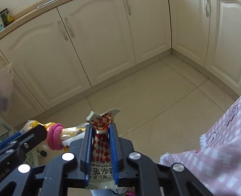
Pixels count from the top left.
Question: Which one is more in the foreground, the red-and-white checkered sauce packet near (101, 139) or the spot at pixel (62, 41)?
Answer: red-and-white checkered sauce packet near (101, 139)

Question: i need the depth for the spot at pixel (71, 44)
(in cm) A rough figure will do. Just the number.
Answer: 82

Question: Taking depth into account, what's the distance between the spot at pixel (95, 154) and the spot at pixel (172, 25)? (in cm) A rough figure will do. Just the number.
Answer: 129

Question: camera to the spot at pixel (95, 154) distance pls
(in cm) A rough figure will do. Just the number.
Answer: 10

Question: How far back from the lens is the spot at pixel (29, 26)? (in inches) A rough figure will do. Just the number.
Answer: 24

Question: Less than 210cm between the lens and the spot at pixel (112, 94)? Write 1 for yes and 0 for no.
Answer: 1

